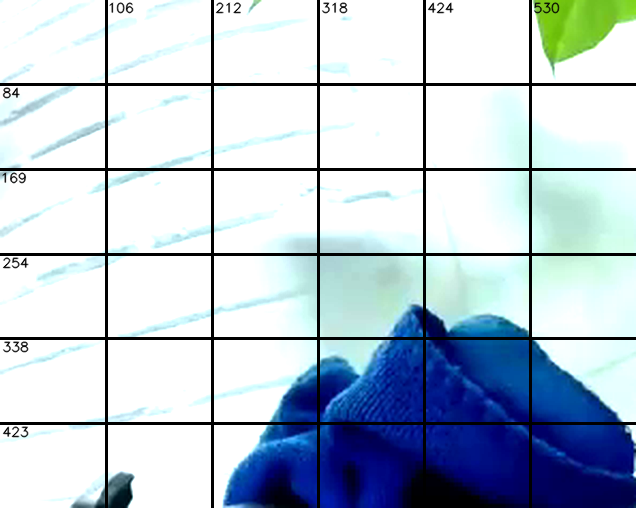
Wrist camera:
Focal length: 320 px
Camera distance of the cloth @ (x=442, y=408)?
6.8 centimeters.
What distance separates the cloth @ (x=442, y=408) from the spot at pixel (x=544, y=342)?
25.5 centimeters.
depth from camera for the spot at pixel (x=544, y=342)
24.6 centimeters.
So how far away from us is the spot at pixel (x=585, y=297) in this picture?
25.1 centimeters.
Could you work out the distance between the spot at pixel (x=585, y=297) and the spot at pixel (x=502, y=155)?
16.2 centimeters.
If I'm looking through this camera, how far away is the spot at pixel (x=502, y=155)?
27.7 centimeters.
